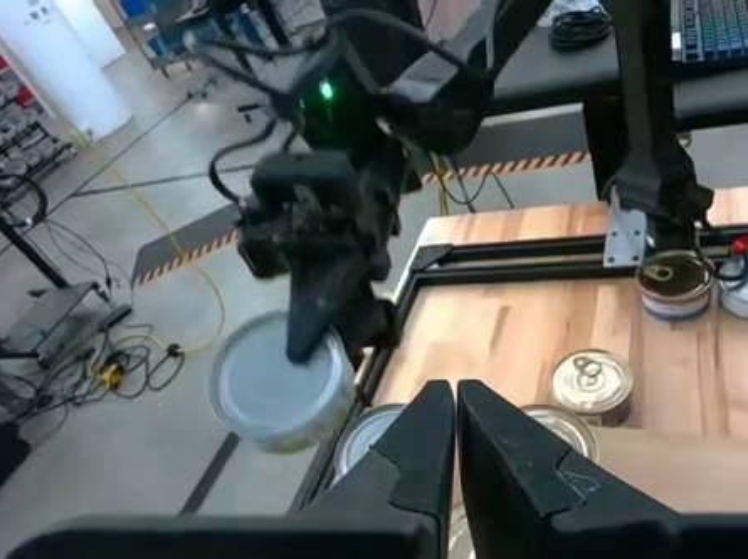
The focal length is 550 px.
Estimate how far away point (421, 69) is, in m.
0.43
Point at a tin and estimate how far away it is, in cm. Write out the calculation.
Position in the image: (592, 385)
Endpoints: (552, 387), (632, 387)
Size in pixels = 632 - 552 = 80 px
True size ≈ 8.2 cm
Depth = focal length * true size / size in pixels = 550 * 8.2 / 80 = 56.4 cm
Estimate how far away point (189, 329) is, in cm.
261.2
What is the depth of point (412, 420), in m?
0.09
